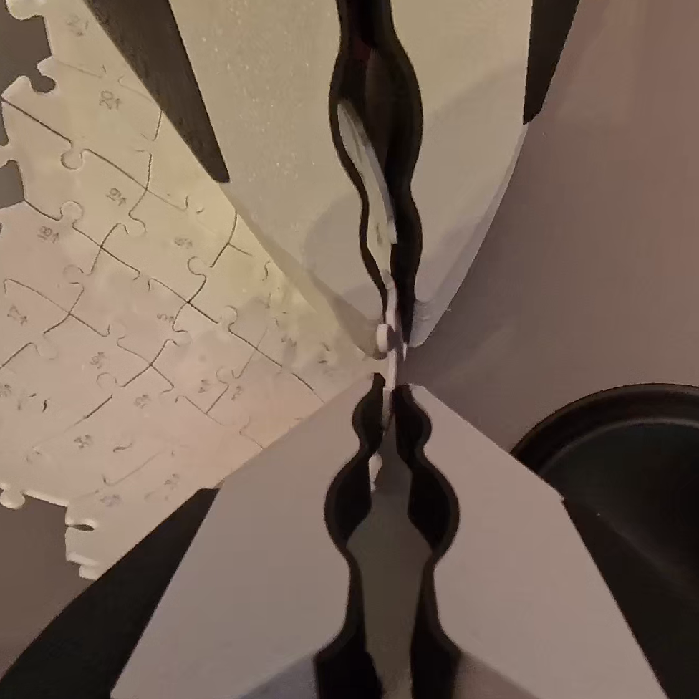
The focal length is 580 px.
nearest to cam (the point at column 572, row 581|the point at column 20, row 330)	The point at column 572, row 581.
nearest to cam (the point at column 546, row 373|the point at column 341, row 109)	The point at column 341, row 109.
the point at column 588, row 268 distance to camera	165 mm.
